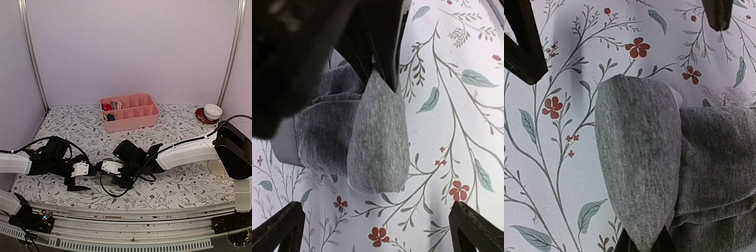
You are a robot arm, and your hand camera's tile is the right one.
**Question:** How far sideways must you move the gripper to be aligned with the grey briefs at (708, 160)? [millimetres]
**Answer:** Probably 36 millimetres right.

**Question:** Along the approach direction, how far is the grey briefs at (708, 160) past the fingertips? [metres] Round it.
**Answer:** The grey briefs at (708, 160): 0.02 metres.

